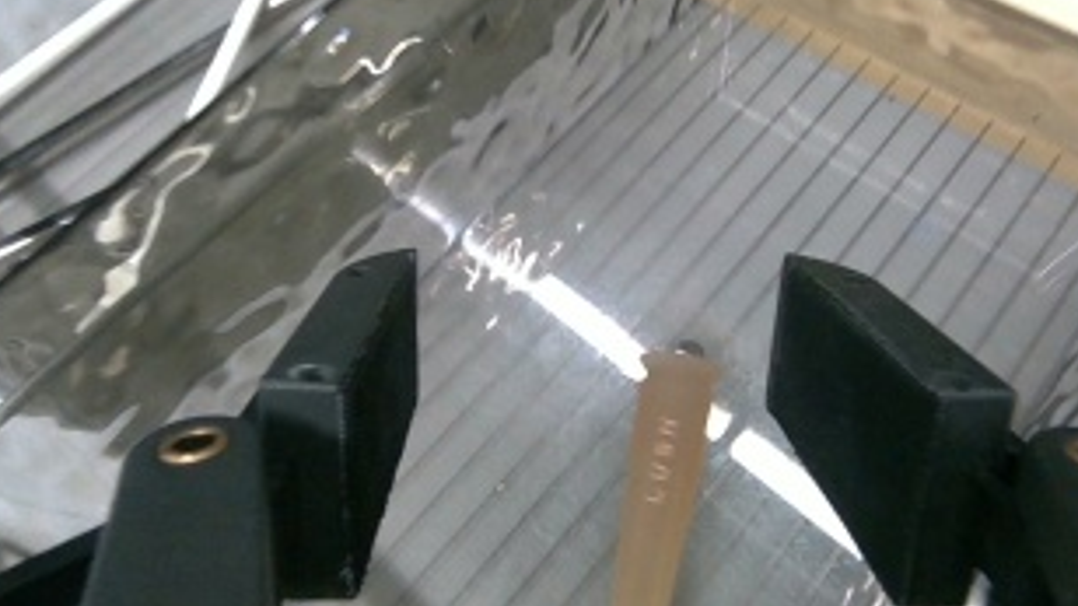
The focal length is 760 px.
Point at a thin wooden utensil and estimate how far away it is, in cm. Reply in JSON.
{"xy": [656, 506], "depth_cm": 18.7}
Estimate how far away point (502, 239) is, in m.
0.228
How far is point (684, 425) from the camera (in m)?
0.195
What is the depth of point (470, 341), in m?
0.214
